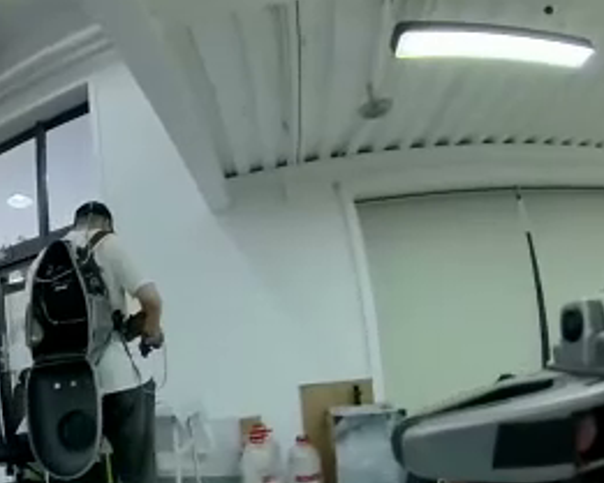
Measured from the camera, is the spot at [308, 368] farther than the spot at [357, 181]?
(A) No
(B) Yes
(A)
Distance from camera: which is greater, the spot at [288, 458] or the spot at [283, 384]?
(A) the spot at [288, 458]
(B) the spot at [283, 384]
(B)
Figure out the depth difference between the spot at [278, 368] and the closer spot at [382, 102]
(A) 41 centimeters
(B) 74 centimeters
(B)
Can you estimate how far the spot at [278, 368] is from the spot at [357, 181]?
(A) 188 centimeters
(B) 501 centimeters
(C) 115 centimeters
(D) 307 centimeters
(A)
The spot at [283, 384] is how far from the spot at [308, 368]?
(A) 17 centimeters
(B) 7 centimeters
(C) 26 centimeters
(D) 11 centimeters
(C)
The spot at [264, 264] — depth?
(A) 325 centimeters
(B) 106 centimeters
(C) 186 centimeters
(A)
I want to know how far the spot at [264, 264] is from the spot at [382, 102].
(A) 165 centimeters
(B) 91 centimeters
(A)
